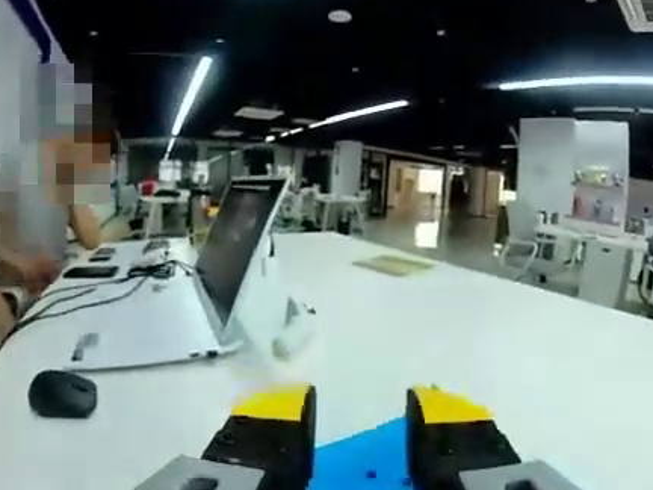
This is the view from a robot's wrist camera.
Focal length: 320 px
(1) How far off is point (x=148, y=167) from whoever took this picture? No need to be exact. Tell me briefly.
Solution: Seen from the camera, point (x=148, y=167) lies at a depth of 4.8 m.
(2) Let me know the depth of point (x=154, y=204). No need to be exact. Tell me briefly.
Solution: Point (x=154, y=204) sits 4.7 m from the camera.
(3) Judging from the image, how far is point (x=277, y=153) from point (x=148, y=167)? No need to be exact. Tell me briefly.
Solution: In the real scene, point (x=277, y=153) and point (x=148, y=167) are separated by 2.3 m, point to point.
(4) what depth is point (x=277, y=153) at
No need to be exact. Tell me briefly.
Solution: Point (x=277, y=153) is at a depth of 5.1 m.
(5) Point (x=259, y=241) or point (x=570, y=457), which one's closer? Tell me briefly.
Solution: Of point (x=570, y=457) and point (x=259, y=241), the camera is closer to point (x=570, y=457).
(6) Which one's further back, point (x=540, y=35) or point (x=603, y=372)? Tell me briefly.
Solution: Of the two, point (x=540, y=35) and point (x=603, y=372), the farther is point (x=540, y=35).
